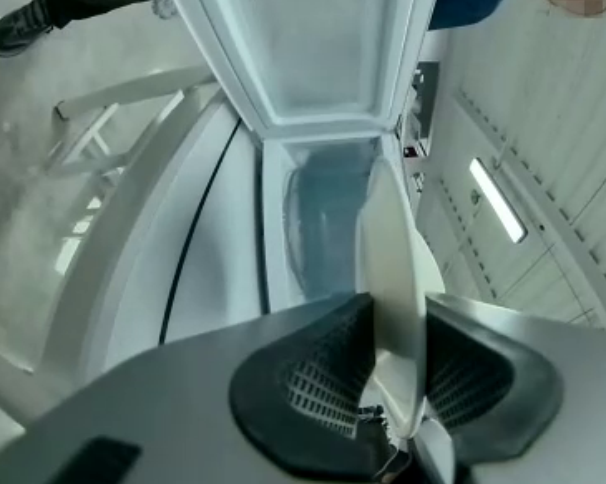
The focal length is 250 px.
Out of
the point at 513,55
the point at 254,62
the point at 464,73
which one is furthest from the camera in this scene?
the point at 464,73

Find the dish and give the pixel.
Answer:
[387, 284]

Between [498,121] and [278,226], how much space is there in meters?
3.120

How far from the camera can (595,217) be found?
111.5 cm

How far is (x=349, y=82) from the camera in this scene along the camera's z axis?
27.4 cm

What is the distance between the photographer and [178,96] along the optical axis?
2.085ft

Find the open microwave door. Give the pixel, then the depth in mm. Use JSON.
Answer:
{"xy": [309, 2], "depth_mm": 163}

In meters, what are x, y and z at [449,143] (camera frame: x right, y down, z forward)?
(2.416, -1.608, 3.475)

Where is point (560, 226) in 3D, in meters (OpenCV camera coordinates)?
(2.161, 0.017, 1.447)

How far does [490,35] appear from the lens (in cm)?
167.7

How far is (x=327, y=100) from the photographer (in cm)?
31.4

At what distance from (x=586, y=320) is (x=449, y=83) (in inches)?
137.69

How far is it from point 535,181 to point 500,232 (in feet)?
3.208

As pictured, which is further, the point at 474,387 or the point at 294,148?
the point at 294,148

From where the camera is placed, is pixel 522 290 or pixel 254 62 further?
pixel 522 290

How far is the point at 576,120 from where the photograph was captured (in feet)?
3.365

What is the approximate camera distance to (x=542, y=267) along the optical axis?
187.4cm

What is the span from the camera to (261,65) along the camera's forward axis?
248 mm

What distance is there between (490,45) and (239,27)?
3.371m
